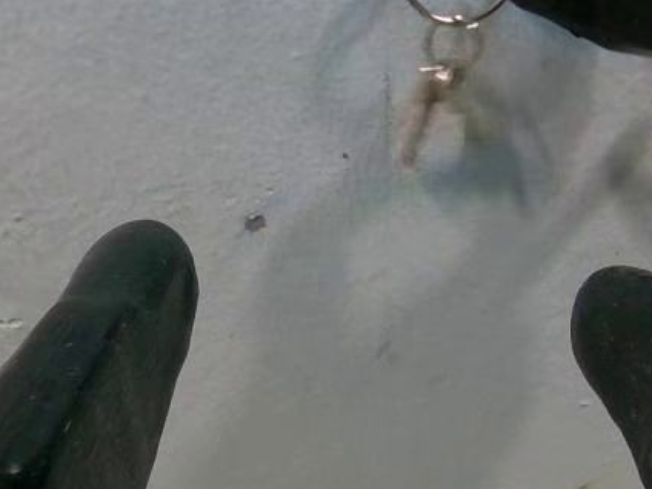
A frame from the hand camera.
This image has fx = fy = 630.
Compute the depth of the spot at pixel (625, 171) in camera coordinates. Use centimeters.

~24.3 cm

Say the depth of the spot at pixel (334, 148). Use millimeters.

~232 mm

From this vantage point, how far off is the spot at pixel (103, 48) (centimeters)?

~21.2 cm

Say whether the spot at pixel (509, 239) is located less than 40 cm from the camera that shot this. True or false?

true

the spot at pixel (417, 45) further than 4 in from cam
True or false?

true

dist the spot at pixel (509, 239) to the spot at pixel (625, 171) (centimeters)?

~5.2 cm

